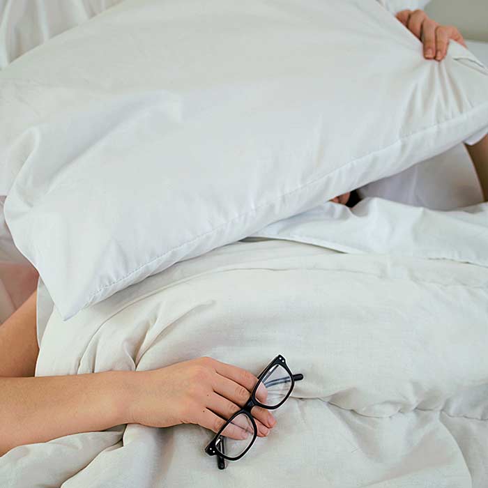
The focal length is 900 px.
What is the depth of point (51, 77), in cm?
111.2
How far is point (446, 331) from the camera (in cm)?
108.6
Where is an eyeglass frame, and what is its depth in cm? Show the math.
Location: (248, 414)
Edges: (217, 464), (287, 365)
Size in the image = √((287 - 217)² + (464 - 365)²) = 121 px
Actual size ≈ 13.5 cm
Distance from the camera = focal length · actual size / size in the image = 900 · 13.5 / 121 = 100.4 cm
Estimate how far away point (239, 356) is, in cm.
104.3
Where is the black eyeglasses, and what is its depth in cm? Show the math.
Location: (244, 417)
Edges: (217, 464), (287, 367)
Size in the image = √((287 - 217)² + (464 - 367)²) = 120 px
Actual size ≈ 13.5 cm
Distance from the camera = focal length · actual size / size in the image = 900 · 13.5 / 120 = 101.2 cm
